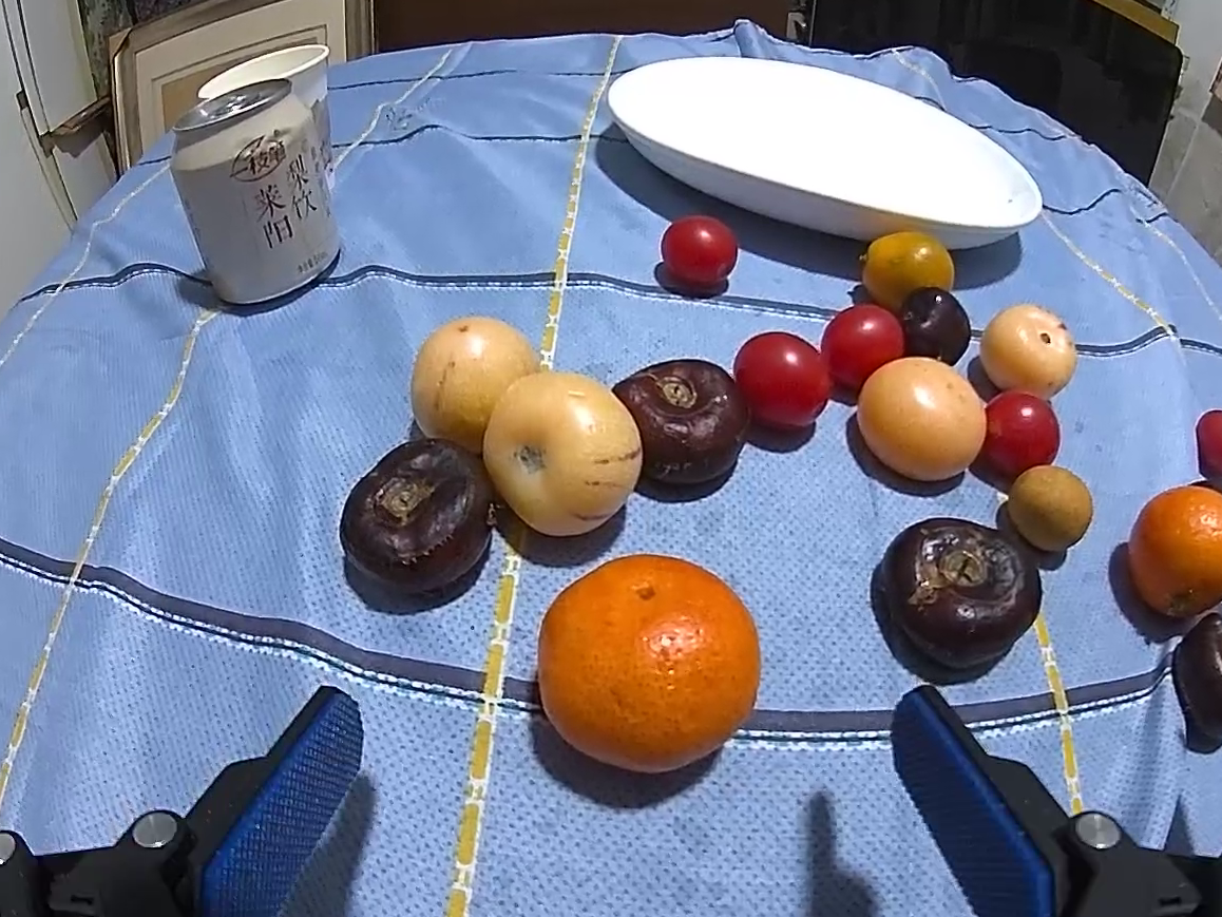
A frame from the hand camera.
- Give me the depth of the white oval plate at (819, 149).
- 34.5 cm.
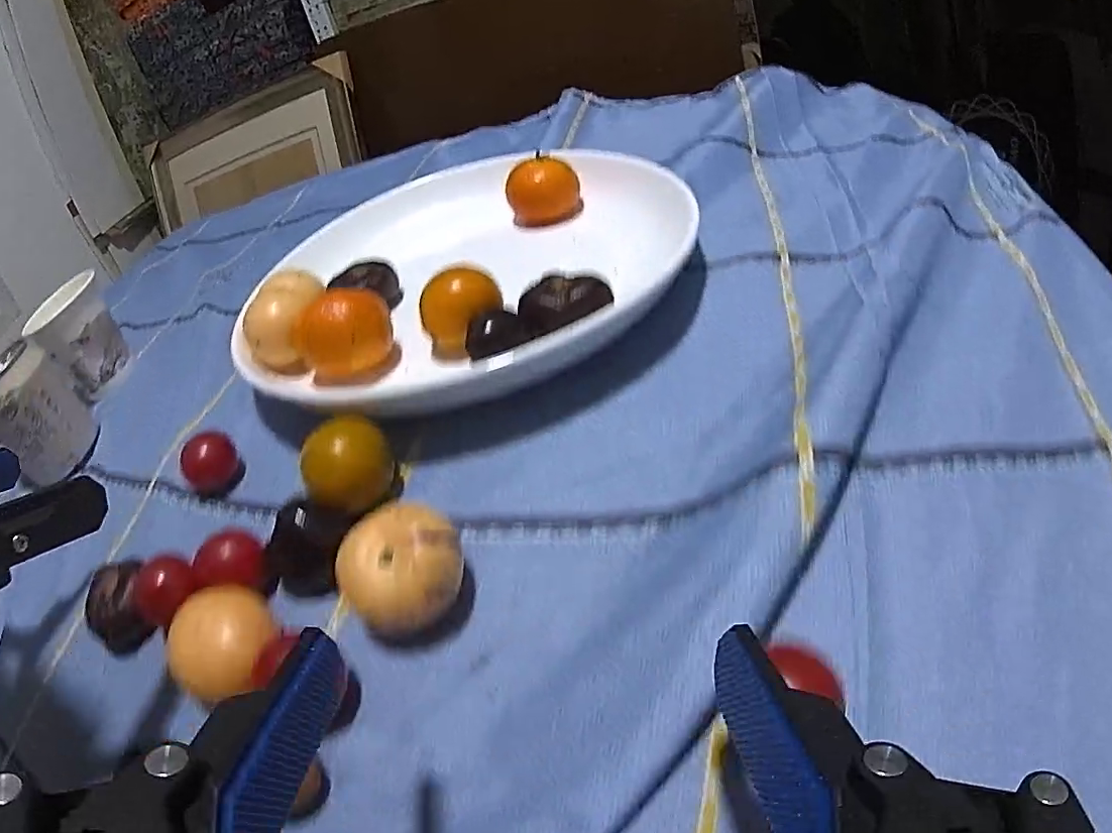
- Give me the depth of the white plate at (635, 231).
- 32.2 cm.
